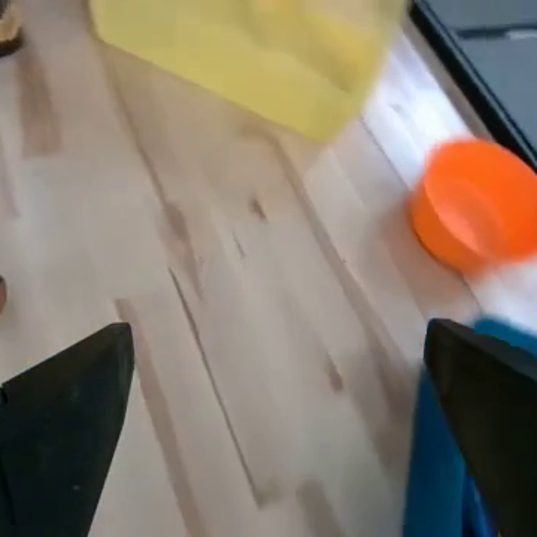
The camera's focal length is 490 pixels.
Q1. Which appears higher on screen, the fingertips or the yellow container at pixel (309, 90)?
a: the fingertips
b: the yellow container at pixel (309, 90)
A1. b

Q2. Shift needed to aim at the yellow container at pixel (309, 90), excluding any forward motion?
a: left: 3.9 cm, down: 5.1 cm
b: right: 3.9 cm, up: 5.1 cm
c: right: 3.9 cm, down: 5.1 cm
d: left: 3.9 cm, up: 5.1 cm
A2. b

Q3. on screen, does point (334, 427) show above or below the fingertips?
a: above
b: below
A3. b

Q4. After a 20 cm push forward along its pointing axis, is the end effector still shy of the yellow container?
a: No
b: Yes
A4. b

